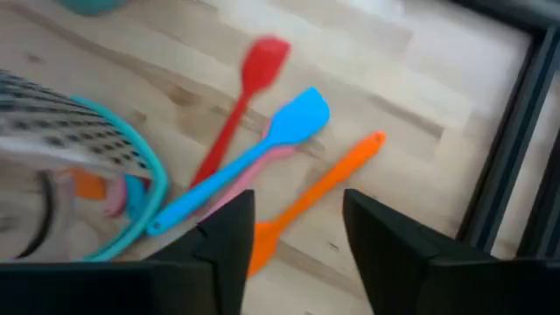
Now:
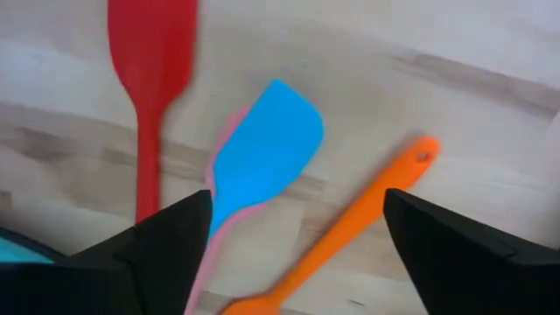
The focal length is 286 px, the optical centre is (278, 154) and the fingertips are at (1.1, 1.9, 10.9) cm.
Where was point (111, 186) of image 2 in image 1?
[207, 125]
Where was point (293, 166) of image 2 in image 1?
[310, 129]
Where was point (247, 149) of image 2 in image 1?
[290, 117]
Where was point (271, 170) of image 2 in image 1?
[300, 131]
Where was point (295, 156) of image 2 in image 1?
[313, 127]
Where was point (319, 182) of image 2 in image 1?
[322, 148]
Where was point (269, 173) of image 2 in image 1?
[298, 132]
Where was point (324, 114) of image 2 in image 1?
[331, 111]
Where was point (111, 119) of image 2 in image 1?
[226, 92]
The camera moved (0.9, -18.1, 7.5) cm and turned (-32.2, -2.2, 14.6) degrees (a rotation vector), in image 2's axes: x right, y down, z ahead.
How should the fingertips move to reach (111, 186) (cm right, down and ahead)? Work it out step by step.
In image 1: (207, 125)
Lens distortion: small
Corrected for the turn = (207, 125) rotated by (32.2, 2.2, -14.6) degrees = (174, -41)
Shift in y = -41 - 186 = -227 px
Pixels from centre = -41 - 154 = -195 px
Depth = (focal length * move down - pixels from centre * move ahead) / shift = (286 * (-18.1) - (-195) * 7.5) / (-227) = (-5176.6 - (-1462.5)) / (-227) = -3714.1 / (-227) = 16.4 cm
Right of the camera = (x - centre x) * depth / focal length = (111 - 278) * 16.4 / 286 = -9.6 cm
Down from the camera = (y - centre y) * depth / focal length = (186 - 154) * 16.4 / 286 = 1.8 cm
From the fingertips = (right, down, depth) - fingertips = (-9.6, 1.8, 16.4) - (1.1, 1.9, 10.9) = (-10.7, -0.1, 5.5) cm
Between the fingers? no
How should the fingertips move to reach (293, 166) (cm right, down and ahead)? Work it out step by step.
In image 1: (310, 129)
Lens distortion: small
Corrected for the turn = (310, 129) rotated by (32.2, 2.2, -14.6) degrees = (297, -74)
Shift in y = -74 - 166 = -240 px
Pixels from centre = -74 - 154 = -228 px
Depth = (focal length * move down - pixels from centre * move ahead) / shift = (286 * (-18.1) - (-228) * 7.5) / (-240) = (-5176.6 - (-1710)) / (-240) = -3466.6 / (-240) = 14.4 cm
Right of the camera = (x - centre x) * depth / focal length = (293 - 278) * 14.4 / 286 = 0.8 cm
Down from the camera = (y - centre y) * depth / focal length = (166 - 154) * 14.4 / 286 = 0.6 cm
From the fingertips = (right, down, depth) - fingertips = (0.8, 0.6, 14.4) - (1.1, 1.9, 10.9) = (-0.3, -1.3, 3.5) cm
Between the fingers? no
